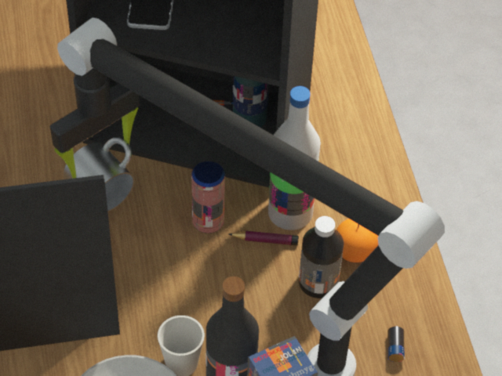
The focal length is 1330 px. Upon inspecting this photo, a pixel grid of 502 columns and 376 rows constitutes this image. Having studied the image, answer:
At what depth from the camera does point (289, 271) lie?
2.179m

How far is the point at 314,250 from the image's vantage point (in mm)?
2059

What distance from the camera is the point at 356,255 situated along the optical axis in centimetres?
215.2

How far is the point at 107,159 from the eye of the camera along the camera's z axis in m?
2.152

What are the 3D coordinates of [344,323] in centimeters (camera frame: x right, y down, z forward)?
(13.3, 19.3, 189.1)

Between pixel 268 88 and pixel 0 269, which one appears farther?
pixel 268 88

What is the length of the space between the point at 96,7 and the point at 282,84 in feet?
1.109

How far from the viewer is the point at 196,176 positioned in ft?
6.970

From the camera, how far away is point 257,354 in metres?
1.839

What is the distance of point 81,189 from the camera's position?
5.619ft

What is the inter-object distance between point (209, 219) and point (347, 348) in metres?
0.350

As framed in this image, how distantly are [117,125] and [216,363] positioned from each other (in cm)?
59.9

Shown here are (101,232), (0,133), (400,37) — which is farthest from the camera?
(400,37)

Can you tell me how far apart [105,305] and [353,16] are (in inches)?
34.73

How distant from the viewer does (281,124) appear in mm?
2143

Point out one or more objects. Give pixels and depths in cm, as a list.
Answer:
- cup [181,344]: 206.9 cm

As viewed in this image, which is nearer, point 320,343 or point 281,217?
point 320,343

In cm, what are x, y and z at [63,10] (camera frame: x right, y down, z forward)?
(-35.6, -33.8, 253.0)
